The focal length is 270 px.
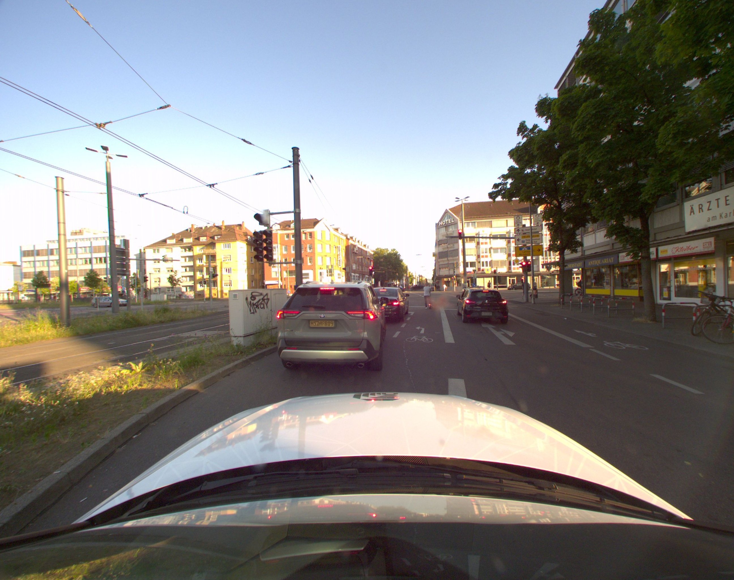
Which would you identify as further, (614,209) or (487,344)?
(614,209)

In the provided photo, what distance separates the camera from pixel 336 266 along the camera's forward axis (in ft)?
247

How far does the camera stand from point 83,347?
7.96 meters

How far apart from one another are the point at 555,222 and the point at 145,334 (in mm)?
21722

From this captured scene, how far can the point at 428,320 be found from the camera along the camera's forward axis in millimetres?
12336

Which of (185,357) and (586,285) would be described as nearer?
(185,357)

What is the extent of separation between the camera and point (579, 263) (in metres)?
19.9

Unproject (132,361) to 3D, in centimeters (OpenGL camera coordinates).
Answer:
(-515, -155, -591)

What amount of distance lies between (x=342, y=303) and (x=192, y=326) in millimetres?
10278

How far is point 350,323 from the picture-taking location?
14.4 feet

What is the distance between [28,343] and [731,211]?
937 inches

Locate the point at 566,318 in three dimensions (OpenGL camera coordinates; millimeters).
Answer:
(8651, -1315, -12223)

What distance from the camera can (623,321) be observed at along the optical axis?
1019 centimetres

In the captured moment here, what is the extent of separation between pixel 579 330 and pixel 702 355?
10.3ft

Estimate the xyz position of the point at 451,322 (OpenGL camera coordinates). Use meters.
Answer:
(3.31, -1.39, -11.49)

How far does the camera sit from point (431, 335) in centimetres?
852

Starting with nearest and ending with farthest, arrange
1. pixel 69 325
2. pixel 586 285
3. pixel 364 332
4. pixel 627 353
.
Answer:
1. pixel 364 332
2. pixel 627 353
3. pixel 69 325
4. pixel 586 285

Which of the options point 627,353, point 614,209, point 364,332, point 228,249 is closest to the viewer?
point 364,332

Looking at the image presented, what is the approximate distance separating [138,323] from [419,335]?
12754mm

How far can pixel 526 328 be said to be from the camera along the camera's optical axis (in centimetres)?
970

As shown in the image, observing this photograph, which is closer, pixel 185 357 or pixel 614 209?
pixel 185 357

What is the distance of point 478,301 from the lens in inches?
428

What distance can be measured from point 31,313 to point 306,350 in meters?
13.5
